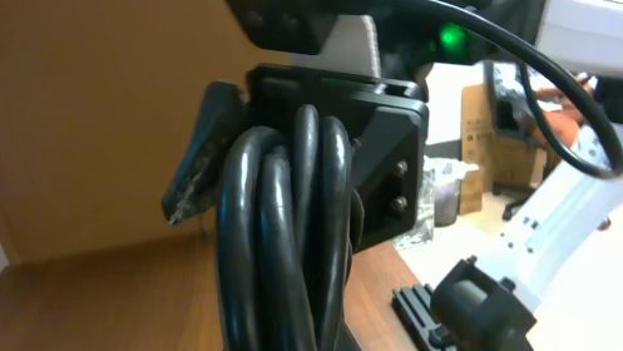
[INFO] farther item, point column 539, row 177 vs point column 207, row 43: point column 539, row 177
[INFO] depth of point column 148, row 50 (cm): 79
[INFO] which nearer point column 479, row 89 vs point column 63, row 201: point column 63, row 201
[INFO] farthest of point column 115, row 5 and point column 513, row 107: point column 513, row 107
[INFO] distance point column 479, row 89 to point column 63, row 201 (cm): 244
